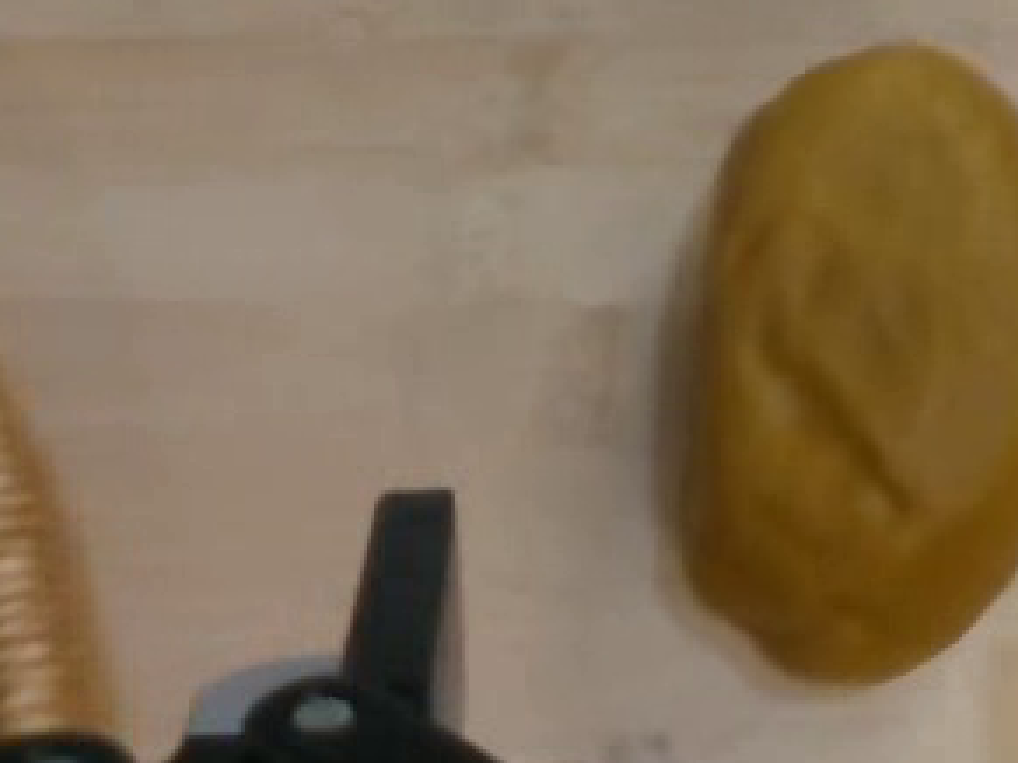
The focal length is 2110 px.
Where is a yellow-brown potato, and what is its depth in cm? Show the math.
Position in the image: (862, 484)
Edges: (854, 681), (881, 52)
Span in pixels = sqrt((881 - 854)^2 + (681 - 52)^2) = 630 px
True span ≈ 9.5 cm
Distance from the camera = focal length * true span / span in pixels = 2110 * 9.5 / 630 = 31.8 cm
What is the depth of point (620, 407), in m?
0.35
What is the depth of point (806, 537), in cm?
30.1
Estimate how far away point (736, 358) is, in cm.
30.9
